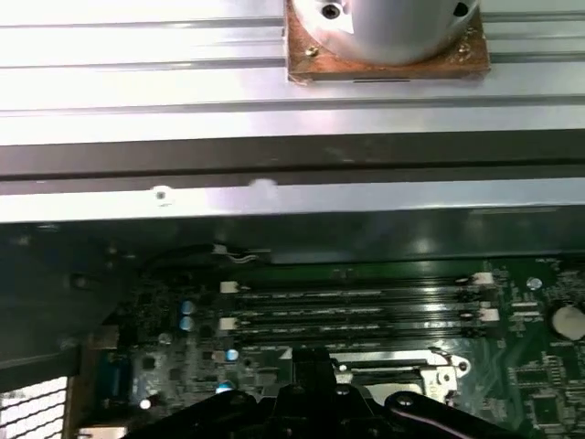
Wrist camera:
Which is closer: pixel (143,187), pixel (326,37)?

pixel (143,187)

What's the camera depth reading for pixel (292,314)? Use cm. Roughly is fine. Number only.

22

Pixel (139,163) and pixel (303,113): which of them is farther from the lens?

pixel (303,113)

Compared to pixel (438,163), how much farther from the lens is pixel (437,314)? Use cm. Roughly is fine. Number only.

14

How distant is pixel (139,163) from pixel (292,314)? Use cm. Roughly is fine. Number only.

16

